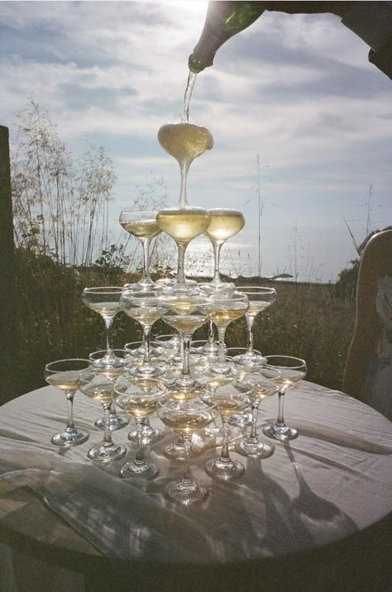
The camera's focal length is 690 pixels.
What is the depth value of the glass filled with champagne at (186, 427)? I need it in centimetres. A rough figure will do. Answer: 97
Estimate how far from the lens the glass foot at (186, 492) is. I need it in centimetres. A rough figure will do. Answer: 96
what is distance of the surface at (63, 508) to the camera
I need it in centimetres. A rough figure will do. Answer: 91
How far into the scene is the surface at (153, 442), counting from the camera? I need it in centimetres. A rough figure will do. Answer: 113
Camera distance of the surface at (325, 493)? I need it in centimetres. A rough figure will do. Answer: 97
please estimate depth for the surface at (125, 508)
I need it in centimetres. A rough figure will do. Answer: 92
